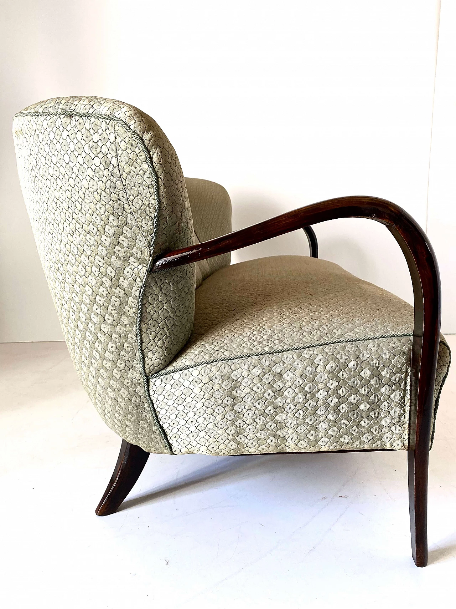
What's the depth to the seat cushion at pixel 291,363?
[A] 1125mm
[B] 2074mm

A

